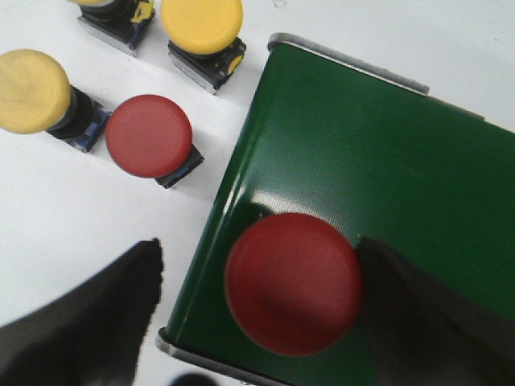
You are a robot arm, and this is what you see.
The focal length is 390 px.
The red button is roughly 3.7 cm across.
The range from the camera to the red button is 10.4 cm.
